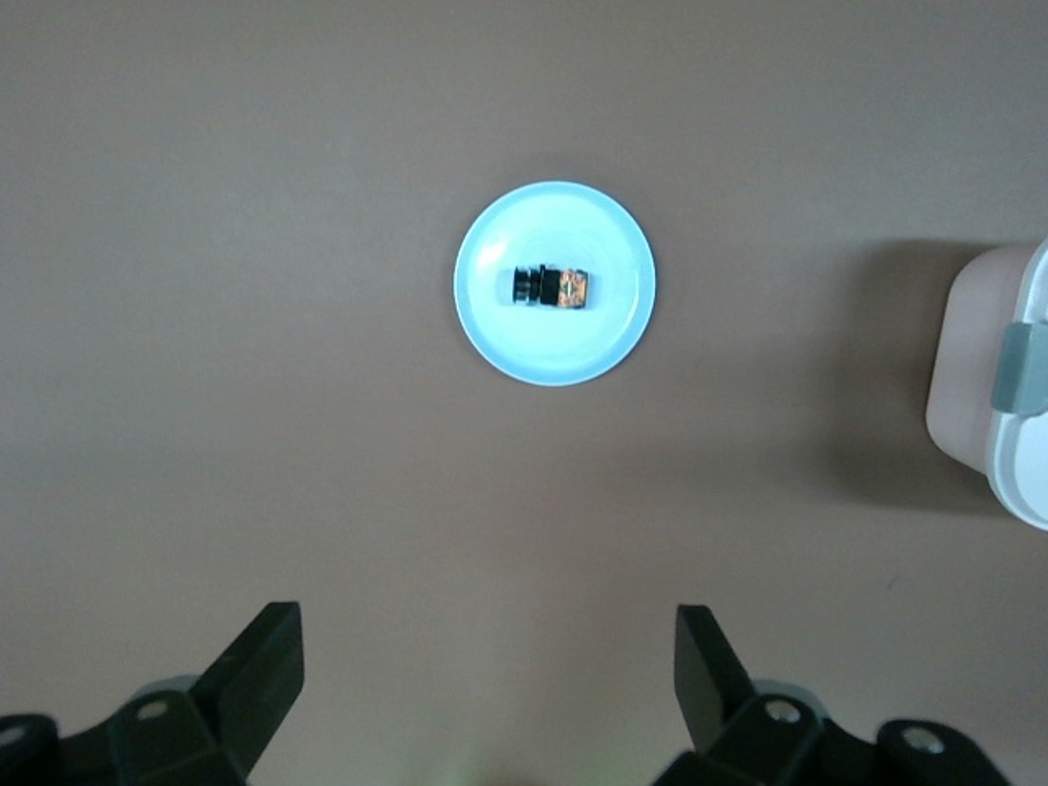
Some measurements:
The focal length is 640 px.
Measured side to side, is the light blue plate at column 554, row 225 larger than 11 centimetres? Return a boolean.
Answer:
true
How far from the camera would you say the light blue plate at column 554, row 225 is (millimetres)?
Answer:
587
